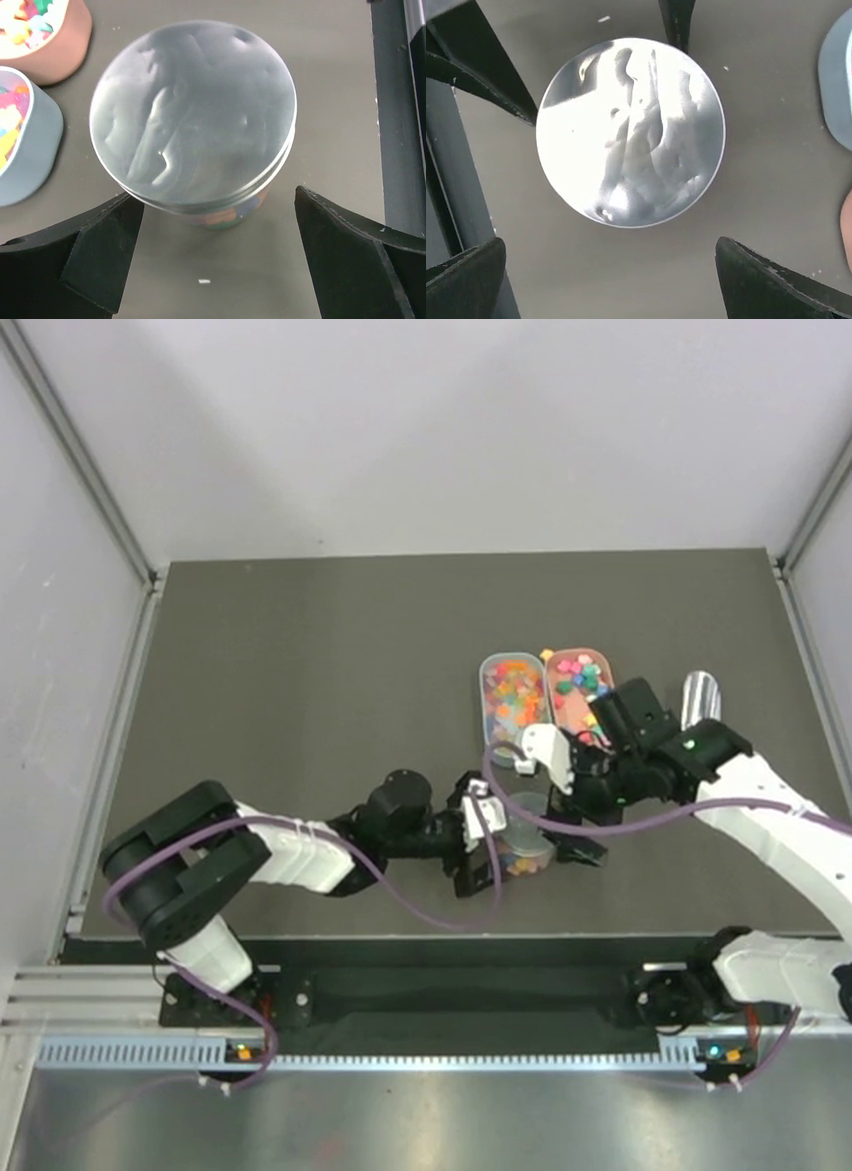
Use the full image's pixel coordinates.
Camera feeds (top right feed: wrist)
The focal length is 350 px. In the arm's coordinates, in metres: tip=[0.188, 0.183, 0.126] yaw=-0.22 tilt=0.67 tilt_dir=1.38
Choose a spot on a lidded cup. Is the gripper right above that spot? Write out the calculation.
Lidded cup: at (630, 132)
Where the gripper would land: (611, 233)
Gap right in the image ≈ 0.009 m
Gap up in the image ≈ 0.047 m
Image right, in the arm's axes = (cos(yaw), sin(yaw)) = (cos(-0.22), sin(-0.22)) = (0.976, -0.218)
Image up, in the arm's axes = (-sin(yaw), cos(yaw)) = (0.218, 0.976)
Move = gap right × image right + gap up × image up = 0.009 × (0.976, -0.218) + 0.047 × (0.218, 0.976) = (0.019, 0.044) m
New position = tip + move = (0.188, 0.183) + (0.019, 0.044) = (0.207, 0.227) m
Distance to move = √(0.019² + 0.044²) = 0.048 m
Lined up (within 0.02 m)? 0.048 ≥ 0.02, so no
